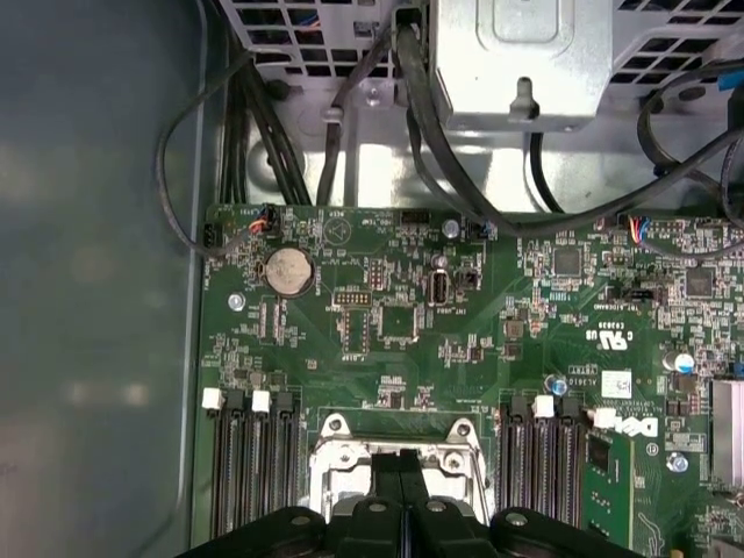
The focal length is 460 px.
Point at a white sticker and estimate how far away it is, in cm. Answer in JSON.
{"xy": [616, 380], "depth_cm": 20.0}
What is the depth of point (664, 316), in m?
0.201
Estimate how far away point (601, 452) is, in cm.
18.0
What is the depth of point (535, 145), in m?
0.213
